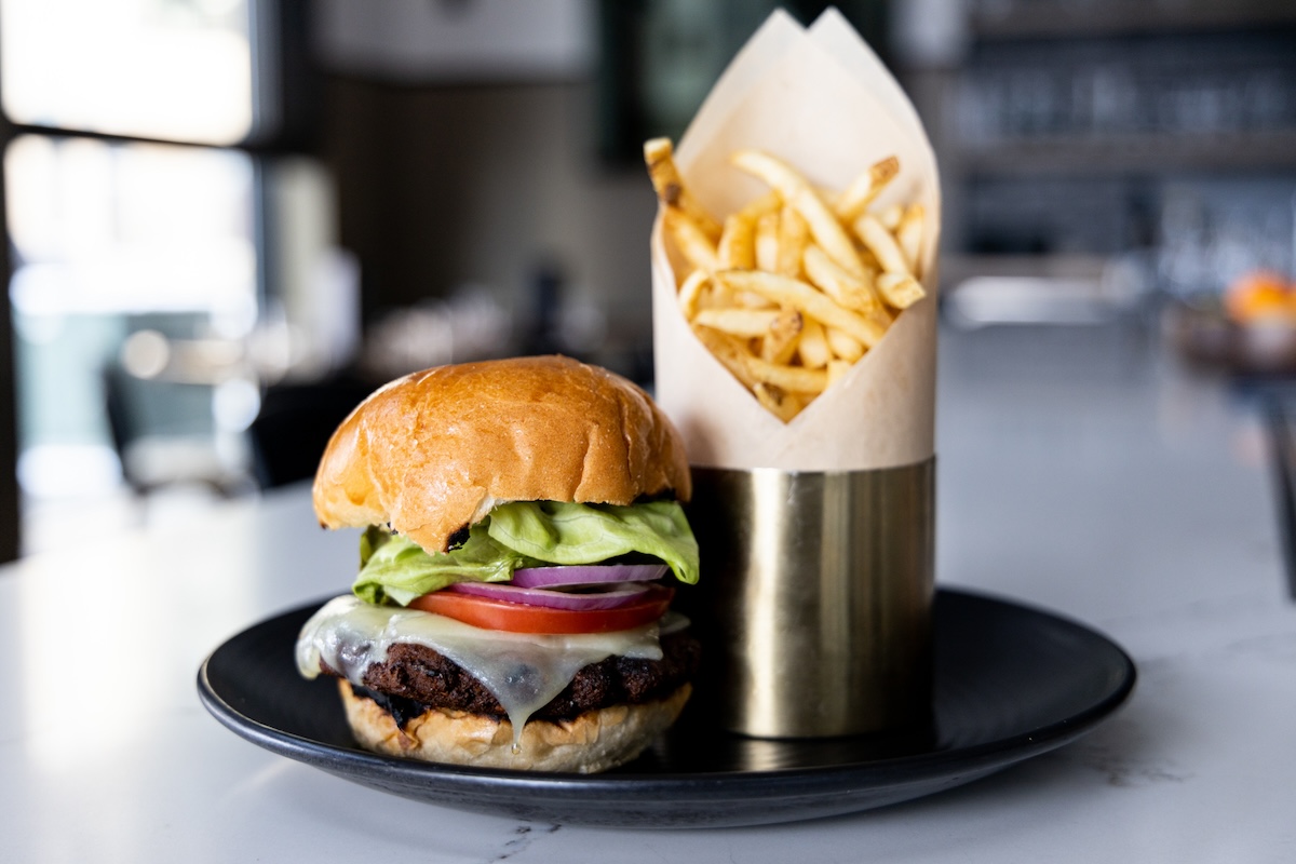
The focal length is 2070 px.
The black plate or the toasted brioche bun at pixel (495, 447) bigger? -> The black plate is the larger one.
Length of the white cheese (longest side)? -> Approximately 103 millimeters.
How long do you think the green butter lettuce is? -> Around 95 millimeters long.
